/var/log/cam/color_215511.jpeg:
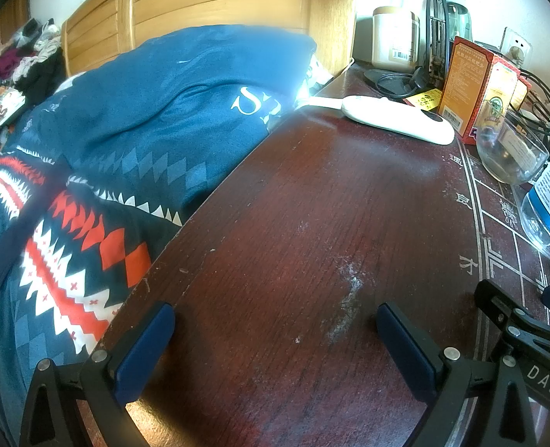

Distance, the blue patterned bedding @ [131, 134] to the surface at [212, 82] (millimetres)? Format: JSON {"answer_mm": 85}
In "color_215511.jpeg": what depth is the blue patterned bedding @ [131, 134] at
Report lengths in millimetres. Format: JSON {"answer_mm": 178}
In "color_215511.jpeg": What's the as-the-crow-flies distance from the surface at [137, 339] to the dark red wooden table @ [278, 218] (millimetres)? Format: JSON {"answer_mm": 90}
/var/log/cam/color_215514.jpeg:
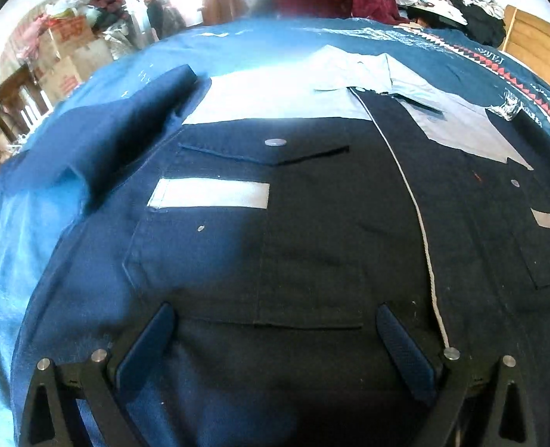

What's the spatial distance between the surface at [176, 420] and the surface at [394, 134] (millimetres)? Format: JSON {"answer_mm": 250}
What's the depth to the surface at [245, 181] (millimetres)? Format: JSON {"answer_mm": 157}
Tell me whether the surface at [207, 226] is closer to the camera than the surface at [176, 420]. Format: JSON {"answer": false}
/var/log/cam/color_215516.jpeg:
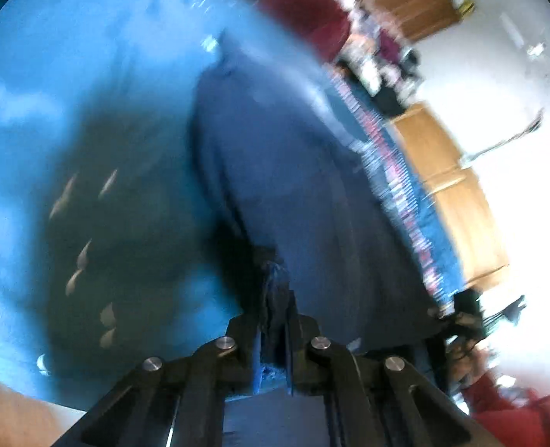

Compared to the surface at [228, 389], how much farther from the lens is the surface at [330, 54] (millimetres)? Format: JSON {"answer_mm": 1402}
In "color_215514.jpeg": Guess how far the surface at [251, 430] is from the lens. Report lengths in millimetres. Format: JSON {"answer_mm": 68}
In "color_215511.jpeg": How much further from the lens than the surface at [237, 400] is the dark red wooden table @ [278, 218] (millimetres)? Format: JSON {"answer_mm": 55}
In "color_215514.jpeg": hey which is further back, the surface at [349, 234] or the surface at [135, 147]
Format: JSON {"answer": "surface at [135, 147]"}
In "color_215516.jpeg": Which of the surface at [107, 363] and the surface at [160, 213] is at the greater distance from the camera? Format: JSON {"answer": "surface at [160, 213]"}
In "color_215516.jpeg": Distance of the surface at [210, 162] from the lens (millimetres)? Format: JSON {"answer_mm": 194}
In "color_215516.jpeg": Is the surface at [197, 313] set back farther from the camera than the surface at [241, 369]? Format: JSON {"answer": true}
